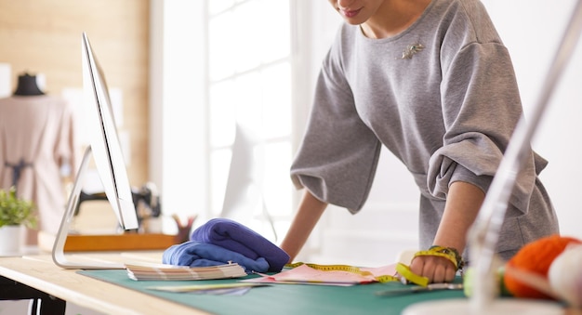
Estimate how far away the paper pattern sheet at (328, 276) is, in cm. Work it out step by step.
Edges: (244, 281), (395, 270)
Actual size ≈ 21.7 cm
Apparent size = √((395 − 244)² + (281 − 270)²) = 151 px
Focal length ≈ 730 px
Distance from the camera = focal length × actual size ÷ apparent size = 730 × 21.7 ÷ 151 = 104.9 cm
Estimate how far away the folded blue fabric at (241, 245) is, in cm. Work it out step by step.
Edges: (200, 226), (289, 262)
Actual size ≈ 15.9 cm
Apparent size = √((289 − 200)² + (262 − 226)²) = 96 px
Distance from the camera = focal length × actual size ÷ apparent size = 730 × 15.9 ÷ 96 = 120.9 cm
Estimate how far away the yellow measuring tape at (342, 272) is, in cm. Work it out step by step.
Edges: (275, 275), (393, 277)
Actual size ≈ 19.0 cm
Apparent size = √((393 − 275)² + (277 − 275)²) = 118 px
Distance from the camera = focal length × actual size ÷ apparent size = 730 × 19.0 ÷ 118 = 117.5 cm
